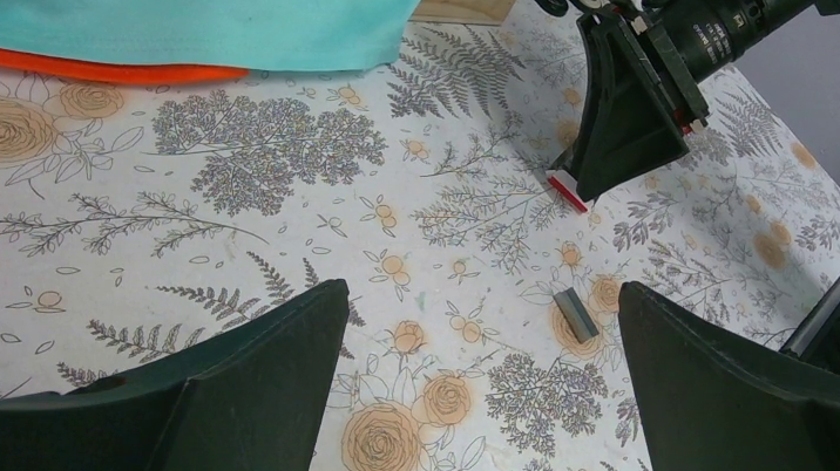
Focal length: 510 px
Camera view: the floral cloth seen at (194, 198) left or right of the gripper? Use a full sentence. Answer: In this image, the floral cloth seen at (194, 198) sits on the gripper's left.
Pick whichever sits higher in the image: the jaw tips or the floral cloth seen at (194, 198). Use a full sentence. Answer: In the image, the floral cloth seen at (194, 198) appears higher than the jaw tips.
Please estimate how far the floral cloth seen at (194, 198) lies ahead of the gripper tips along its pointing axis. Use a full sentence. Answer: Moving straight along its axis, the tool tip reaches the level of the floral cloth seen at (194, 198) after 10 cm.
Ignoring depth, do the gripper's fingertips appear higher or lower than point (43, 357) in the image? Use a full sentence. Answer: In the image, the gripper's fingertips appear higher than point (43, 357).
